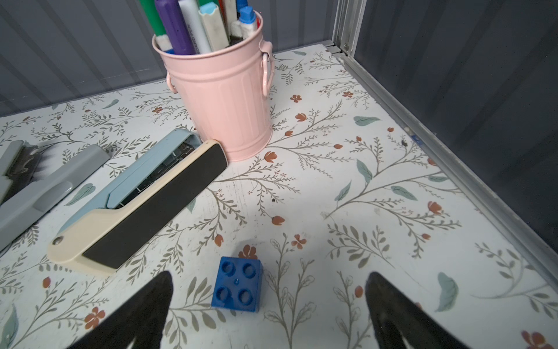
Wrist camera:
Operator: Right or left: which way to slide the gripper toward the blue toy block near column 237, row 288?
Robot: Left
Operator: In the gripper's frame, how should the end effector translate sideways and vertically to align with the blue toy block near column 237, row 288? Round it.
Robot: Left 0.02 meters; down 0.04 meters
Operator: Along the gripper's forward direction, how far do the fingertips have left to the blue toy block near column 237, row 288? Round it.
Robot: 0.03 meters
